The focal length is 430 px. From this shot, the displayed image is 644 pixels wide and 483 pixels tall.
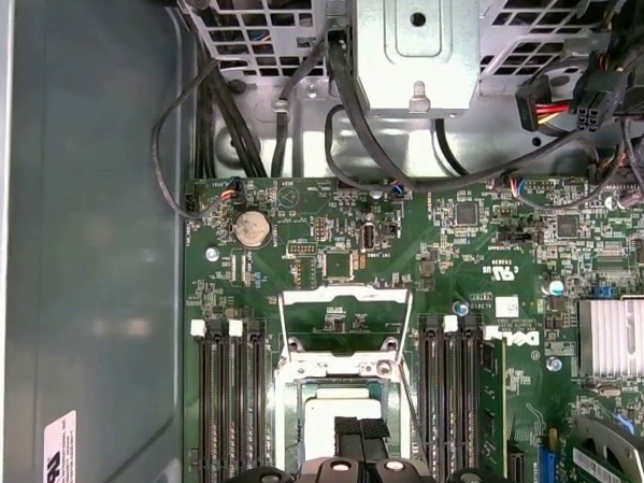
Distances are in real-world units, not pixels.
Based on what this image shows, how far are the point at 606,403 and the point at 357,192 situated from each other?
0.611ft

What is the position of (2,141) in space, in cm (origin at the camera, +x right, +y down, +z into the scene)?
(-7.5, -2.3, 9.9)

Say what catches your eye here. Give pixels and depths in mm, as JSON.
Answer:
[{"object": "cpu cover", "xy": [344, 296], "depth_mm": 243}]

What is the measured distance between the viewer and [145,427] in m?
0.196

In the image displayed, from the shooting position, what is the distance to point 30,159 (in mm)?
111

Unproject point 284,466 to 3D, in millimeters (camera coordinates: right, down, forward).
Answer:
(-21, 127, 235)

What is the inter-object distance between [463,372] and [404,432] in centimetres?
4.7

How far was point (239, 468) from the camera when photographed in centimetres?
23.4

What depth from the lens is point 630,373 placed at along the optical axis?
0.742 feet

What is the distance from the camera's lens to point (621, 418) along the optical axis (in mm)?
230

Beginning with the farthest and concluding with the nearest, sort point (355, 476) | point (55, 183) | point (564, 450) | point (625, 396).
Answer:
point (625, 396), point (564, 450), point (55, 183), point (355, 476)

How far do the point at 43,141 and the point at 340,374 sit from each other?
0.178 meters

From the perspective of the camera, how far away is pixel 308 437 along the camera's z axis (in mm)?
230

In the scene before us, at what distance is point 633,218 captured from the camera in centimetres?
24.3

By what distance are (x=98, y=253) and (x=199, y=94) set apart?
0.141 m

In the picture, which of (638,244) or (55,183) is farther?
(638,244)

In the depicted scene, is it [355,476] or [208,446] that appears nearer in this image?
[355,476]

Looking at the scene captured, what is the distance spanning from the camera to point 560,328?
0.239 m
